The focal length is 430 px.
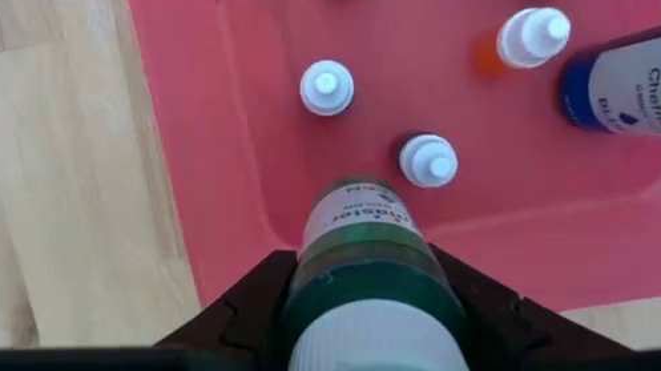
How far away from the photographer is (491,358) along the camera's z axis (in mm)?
68

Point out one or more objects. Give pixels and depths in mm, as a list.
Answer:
- green bottle (367, 258): 74 mm

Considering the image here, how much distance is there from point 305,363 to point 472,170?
0.459ft

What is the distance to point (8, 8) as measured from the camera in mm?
175

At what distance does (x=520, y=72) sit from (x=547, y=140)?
0.098 ft

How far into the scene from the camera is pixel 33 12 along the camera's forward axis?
0.575 ft

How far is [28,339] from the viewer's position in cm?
19.9

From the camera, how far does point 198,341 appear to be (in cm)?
5.8

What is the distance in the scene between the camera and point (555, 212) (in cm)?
18.3

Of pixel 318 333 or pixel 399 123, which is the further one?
pixel 399 123

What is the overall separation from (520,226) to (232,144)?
0.417ft

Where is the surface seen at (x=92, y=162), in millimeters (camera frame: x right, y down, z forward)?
(-105, -10, 185)

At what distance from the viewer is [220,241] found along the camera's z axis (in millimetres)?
189

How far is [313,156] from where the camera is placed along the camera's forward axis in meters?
0.18

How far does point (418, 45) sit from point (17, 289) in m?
0.21

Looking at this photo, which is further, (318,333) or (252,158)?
(252,158)

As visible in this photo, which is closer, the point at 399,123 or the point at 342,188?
the point at 342,188

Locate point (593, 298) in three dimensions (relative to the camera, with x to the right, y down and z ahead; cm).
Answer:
(11.3, 4.8, 18.7)
